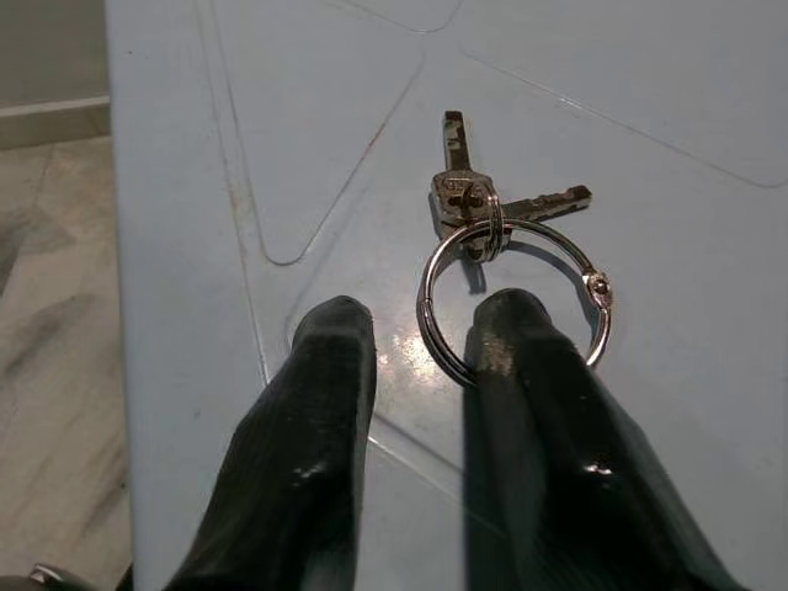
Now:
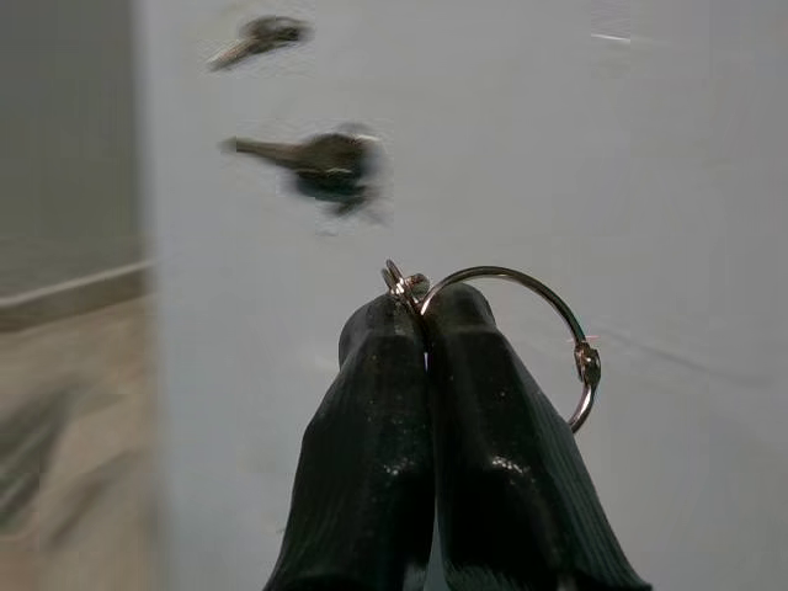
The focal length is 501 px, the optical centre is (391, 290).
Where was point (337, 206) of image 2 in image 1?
out of view
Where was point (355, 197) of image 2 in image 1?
out of view
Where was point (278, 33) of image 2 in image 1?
out of view
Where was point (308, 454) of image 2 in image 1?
on the gripper
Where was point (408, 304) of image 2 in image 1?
on the gripper
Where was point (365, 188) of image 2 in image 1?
out of view
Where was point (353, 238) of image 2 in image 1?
out of view
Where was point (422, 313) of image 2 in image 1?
on the gripper
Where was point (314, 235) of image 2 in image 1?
out of view
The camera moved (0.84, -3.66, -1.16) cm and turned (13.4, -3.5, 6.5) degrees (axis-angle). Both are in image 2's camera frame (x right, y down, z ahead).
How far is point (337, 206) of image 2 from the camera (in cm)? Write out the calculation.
In image 1: out of view, so can't triangulate
Estimated depth ≈ 19.9 cm
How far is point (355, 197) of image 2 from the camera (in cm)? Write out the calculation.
In image 1: out of view, so can't triangulate
Estimated depth ≈ 20.2 cm
